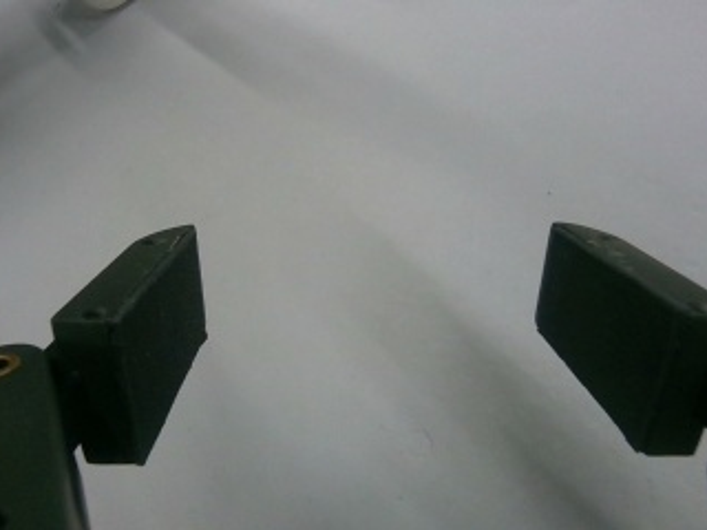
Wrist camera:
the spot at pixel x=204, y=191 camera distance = 20 cm
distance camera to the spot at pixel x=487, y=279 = 15 cm
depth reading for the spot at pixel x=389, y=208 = 17 cm
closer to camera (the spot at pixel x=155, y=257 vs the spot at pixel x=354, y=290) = The spot at pixel x=155, y=257
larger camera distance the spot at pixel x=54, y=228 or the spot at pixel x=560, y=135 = The spot at pixel x=54, y=228
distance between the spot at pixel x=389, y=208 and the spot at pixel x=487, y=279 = 4 cm
